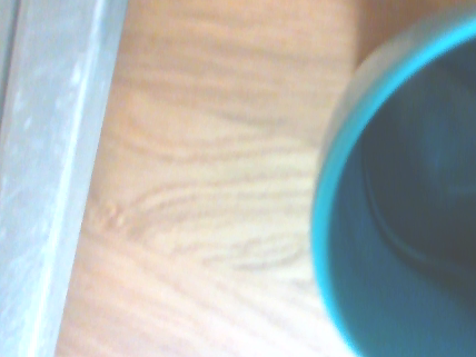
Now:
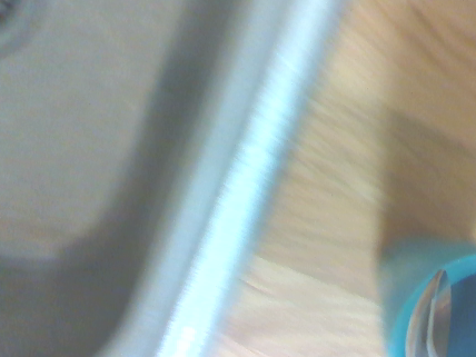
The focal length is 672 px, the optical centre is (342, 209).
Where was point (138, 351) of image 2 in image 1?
out of view
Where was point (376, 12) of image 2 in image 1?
out of view
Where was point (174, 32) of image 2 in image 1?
out of view
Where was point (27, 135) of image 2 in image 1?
out of view
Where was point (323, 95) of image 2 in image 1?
out of view
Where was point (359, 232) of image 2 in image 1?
[320, 35]
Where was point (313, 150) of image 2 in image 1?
out of view
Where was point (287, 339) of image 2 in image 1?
[219, 234]
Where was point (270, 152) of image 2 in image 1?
out of view
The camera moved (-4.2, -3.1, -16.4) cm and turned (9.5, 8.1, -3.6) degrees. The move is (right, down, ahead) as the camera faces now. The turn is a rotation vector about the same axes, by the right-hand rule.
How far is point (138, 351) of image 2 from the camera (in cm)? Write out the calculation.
In image 1: out of view, so can't triangulate
Depth ~ 34.7 cm
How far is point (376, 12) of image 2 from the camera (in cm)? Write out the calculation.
In image 1: out of view, so can't triangulate
Depth ~ 33.4 cm
